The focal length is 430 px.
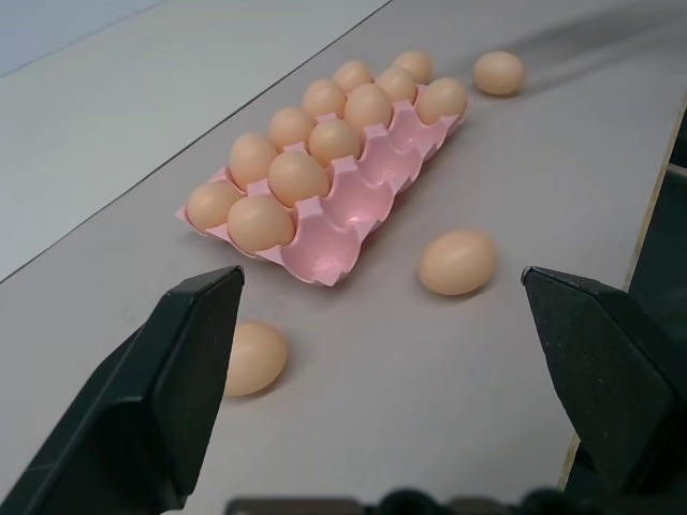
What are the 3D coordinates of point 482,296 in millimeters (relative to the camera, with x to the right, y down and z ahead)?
(83, 22, 251)

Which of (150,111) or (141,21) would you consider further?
(141,21)

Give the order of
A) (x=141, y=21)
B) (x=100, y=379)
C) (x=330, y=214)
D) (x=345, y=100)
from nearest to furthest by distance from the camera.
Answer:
(x=100, y=379), (x=330, y=214), (x=345, y=100), (x=141, y=21)

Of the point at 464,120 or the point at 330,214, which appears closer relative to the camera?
the point at 330,214

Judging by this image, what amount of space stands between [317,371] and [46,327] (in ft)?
0.613

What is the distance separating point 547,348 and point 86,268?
317 millimetres

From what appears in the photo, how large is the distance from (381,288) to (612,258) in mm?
146

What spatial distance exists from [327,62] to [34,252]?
13.95 inches

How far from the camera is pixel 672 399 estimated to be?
0.058m

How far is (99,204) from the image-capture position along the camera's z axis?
1.166 ft

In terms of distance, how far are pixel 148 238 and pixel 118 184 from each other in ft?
0.298

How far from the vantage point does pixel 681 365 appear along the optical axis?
0.202 feet

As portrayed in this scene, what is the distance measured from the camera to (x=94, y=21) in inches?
25.92

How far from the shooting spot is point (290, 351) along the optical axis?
0.796 feet

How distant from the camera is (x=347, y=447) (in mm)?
205

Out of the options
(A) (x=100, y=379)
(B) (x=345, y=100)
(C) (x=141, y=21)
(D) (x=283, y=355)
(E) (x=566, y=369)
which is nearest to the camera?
(A) (x=100, y=379)

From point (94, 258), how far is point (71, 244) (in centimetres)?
3.3

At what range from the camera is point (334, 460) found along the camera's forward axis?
0.202m

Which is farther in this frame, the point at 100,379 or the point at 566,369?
the point at 566,369

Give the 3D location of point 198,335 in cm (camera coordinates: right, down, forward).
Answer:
(-2.5, 1.3, 7.2)

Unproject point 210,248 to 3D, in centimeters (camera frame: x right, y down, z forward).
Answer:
(-9.6, -0.9, 30.6)

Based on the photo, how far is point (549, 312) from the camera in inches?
3.64

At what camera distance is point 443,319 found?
0.801ft
